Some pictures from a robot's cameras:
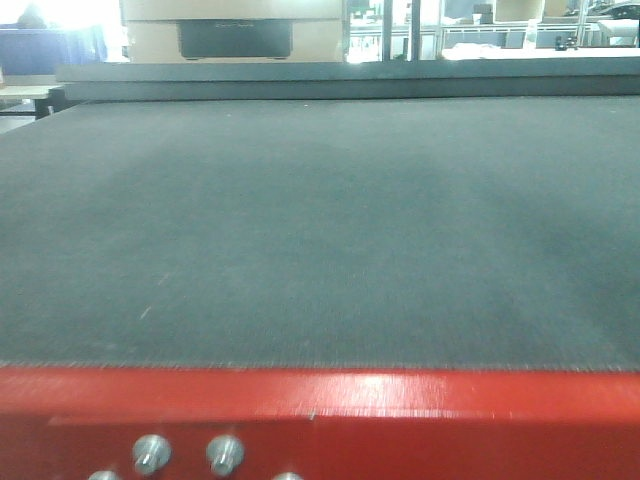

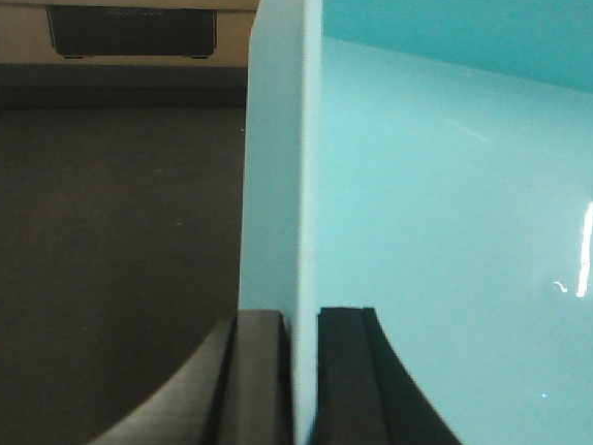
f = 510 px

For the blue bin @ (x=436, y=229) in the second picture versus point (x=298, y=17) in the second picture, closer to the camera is point (x=298, y=17) in the second picture.
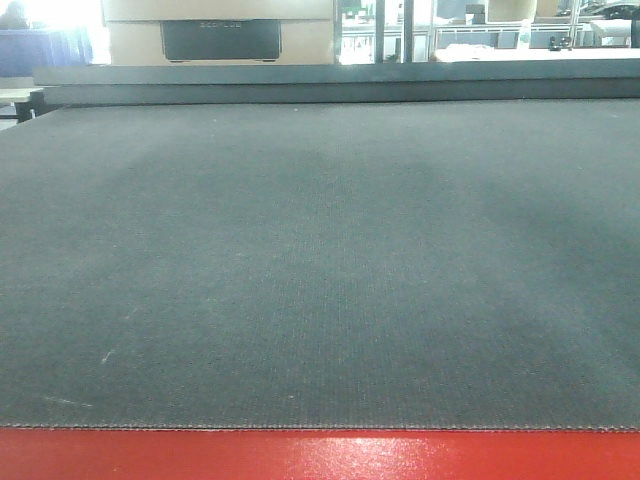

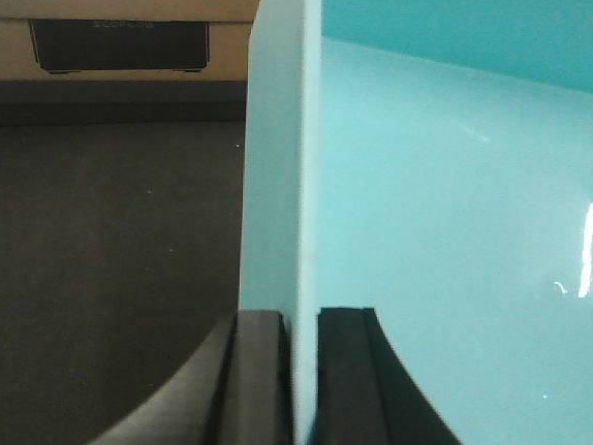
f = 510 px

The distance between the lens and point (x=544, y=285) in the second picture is 23 cm.
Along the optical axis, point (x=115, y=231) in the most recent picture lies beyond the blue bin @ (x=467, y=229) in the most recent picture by 44 cm.
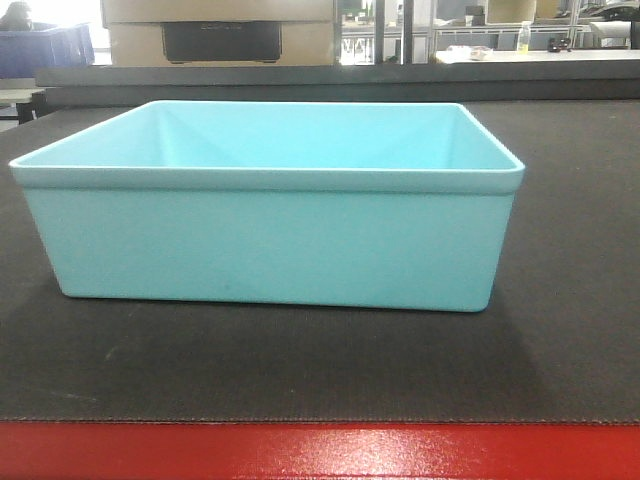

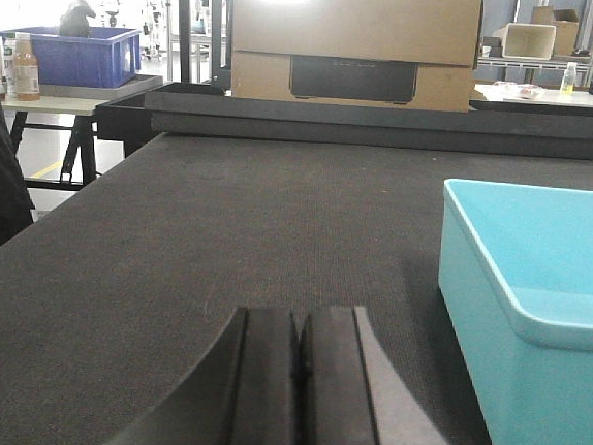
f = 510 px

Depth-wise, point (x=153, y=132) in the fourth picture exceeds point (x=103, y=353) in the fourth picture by 29 cm.
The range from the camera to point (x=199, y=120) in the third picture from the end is 83 cm.
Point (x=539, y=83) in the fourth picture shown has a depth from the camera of 26 cm.
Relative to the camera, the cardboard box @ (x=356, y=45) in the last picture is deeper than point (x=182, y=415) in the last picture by 89 cm.
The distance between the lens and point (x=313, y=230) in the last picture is 59 cm.
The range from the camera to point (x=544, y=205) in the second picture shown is 24 cm.
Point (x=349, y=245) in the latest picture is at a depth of 56 cm.
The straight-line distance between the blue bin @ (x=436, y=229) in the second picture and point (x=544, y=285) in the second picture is 6 cm.
